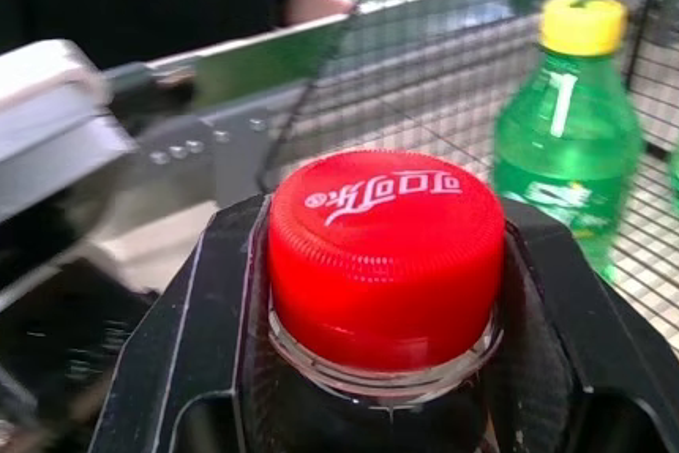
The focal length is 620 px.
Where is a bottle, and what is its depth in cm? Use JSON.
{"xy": [567, 128], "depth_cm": 24.1}
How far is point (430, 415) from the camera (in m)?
0.08
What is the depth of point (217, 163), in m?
0.39
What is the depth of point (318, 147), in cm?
45.8
